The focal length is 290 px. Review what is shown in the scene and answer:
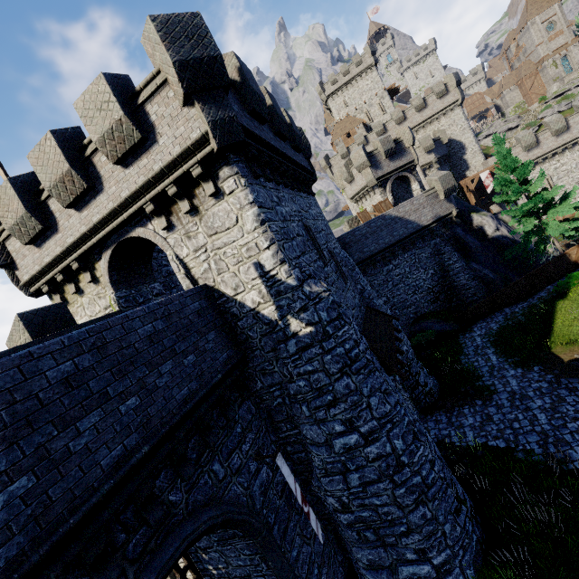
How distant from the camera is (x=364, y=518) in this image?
336 inches

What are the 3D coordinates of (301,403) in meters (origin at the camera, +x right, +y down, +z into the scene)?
(0.38, 3.52, 8.91)

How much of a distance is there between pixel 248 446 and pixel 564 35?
97.5 metres

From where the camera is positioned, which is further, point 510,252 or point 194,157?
point 510,252

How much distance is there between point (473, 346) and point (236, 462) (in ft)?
57.6

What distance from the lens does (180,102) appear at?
756 cm

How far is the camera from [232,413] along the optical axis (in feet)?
27.1

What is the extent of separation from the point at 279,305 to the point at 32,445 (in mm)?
5925

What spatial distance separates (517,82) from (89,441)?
99664mm

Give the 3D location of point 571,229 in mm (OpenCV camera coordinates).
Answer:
(17704, -3780, 18188)

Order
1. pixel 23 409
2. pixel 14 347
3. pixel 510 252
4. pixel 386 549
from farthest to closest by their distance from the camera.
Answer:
pixel 510 252, pixel 386 549, pixel 14 347, pixel 23 409

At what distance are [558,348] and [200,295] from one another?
17941 millimetres

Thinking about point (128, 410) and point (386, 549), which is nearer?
point (128, 410)

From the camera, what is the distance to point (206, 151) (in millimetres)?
7812

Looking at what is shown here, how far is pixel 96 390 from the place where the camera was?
5168 millimetres

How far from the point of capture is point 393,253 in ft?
79.2

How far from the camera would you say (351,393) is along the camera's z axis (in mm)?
8344

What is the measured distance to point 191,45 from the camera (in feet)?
23.4

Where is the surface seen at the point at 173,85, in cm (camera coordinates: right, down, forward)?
(-298, -524, 743)

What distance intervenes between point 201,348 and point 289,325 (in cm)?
256

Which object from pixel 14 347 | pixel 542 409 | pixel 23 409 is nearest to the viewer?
pixel 23 409

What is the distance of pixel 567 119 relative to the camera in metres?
33.2

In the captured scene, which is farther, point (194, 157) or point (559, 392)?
point (559, 392)
